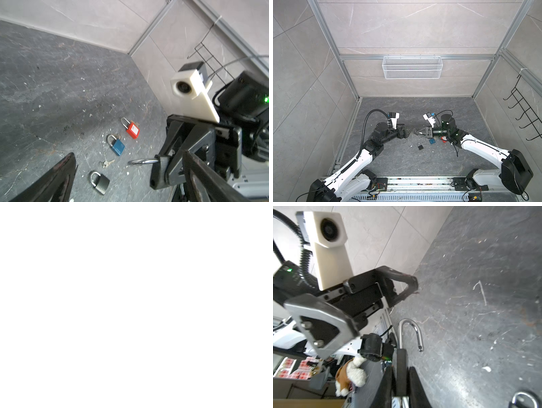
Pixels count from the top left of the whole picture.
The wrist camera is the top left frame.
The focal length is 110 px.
The image puts the red padlock at (132, 129) at a depth of 426 millimetres.
At full length, the grey padlock at (100, 182) measures close to 53 millimetres.
The small loose key at (108, 162) appears at a camera distance of 321 millimetres.
